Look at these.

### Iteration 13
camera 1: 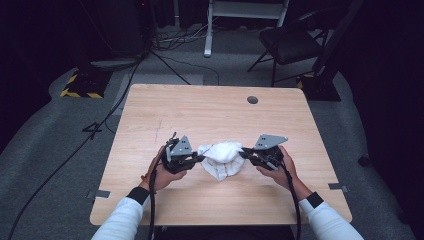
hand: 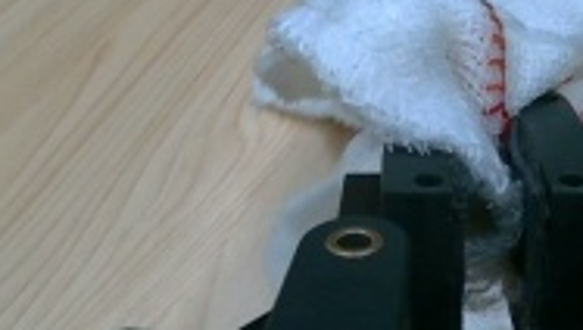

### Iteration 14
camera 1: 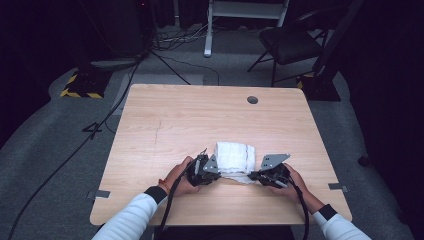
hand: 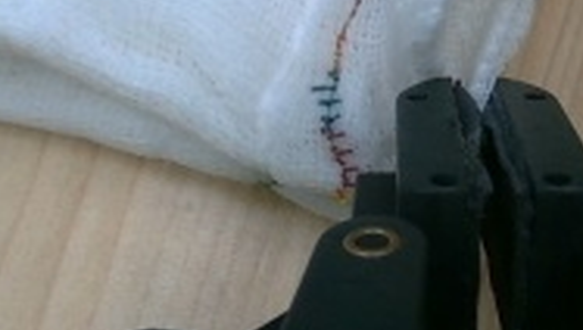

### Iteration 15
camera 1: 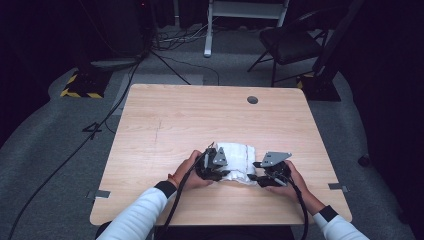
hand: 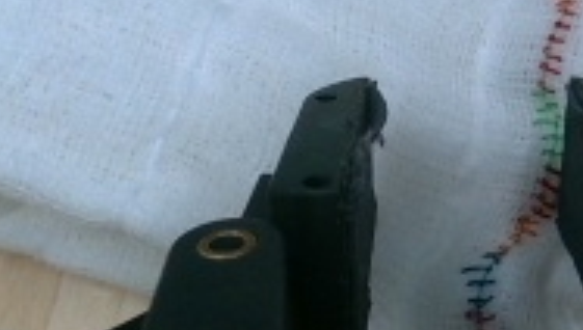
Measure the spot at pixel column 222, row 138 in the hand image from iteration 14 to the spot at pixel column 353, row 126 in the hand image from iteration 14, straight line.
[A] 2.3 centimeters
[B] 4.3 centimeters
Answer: A
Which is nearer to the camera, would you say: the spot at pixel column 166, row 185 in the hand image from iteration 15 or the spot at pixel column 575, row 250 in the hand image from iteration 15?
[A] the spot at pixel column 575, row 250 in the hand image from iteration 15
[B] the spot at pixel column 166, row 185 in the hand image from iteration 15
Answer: A
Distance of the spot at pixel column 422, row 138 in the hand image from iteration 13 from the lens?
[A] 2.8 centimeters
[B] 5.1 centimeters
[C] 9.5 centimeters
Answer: C
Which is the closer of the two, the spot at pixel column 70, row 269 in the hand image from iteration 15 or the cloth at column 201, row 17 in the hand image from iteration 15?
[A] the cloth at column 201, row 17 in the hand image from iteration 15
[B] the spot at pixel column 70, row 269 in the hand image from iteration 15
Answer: A
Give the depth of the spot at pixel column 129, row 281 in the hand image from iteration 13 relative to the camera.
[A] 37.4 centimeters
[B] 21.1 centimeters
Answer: B
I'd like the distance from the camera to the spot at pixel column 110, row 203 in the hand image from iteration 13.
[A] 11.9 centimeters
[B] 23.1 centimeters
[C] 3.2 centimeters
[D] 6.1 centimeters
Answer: B
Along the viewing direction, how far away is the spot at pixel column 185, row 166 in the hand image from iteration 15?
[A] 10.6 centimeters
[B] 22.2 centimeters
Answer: A
